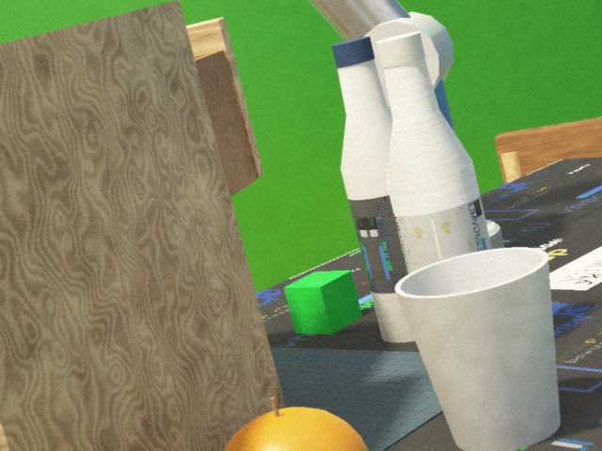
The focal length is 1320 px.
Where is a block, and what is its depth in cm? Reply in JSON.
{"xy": [323, 302], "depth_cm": 107.8}
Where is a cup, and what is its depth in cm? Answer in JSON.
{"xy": [488, 345], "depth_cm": 73.3}
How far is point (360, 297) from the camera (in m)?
1.18
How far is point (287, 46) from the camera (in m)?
4.17
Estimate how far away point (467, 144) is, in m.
4.37
